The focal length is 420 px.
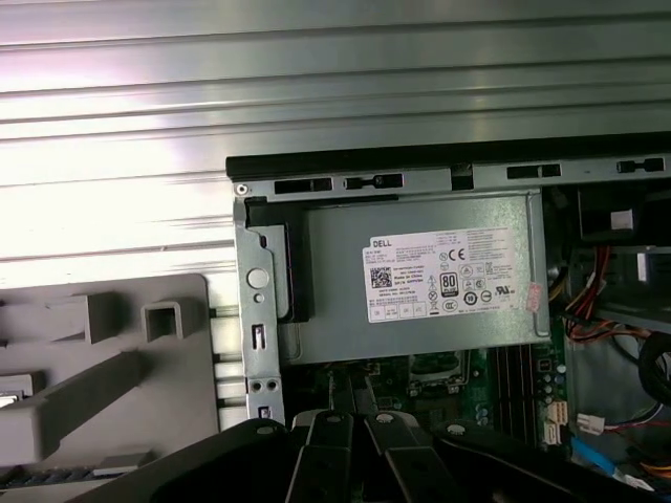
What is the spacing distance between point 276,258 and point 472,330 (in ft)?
0.345

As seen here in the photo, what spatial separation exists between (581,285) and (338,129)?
0.251 meters

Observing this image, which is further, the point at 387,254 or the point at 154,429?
the point at 154,429

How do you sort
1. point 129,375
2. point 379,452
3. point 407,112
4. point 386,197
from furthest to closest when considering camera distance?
point 407,112, point 129,375, point 386,197, point 379,452

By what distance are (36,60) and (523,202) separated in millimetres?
406

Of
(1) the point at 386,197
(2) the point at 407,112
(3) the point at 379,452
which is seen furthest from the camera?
(2) the point at 407,112

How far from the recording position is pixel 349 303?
20.7cm

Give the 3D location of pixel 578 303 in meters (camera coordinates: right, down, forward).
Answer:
(0.191, 0.034, 0.321)

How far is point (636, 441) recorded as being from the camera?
14.79 inches

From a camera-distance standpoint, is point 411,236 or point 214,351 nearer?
point 411,236

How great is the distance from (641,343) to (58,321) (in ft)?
1.629

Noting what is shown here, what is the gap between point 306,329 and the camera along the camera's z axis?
0.206 metres

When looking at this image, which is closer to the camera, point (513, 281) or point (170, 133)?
point (513, 281)

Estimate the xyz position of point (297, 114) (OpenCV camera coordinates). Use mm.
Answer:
(-31, -126, 361)

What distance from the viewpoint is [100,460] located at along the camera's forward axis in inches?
13.84

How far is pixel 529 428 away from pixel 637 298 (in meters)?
0.147

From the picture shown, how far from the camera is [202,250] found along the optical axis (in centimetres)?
36.0

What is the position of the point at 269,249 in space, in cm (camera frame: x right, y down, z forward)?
(-2.9, -0.4, 19.2)

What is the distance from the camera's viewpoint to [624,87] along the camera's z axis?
370mm

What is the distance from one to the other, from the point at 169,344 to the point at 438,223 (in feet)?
0.849

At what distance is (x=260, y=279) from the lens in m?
0.192

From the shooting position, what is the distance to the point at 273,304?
0.191 metres

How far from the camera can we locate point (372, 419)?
0.120 metres
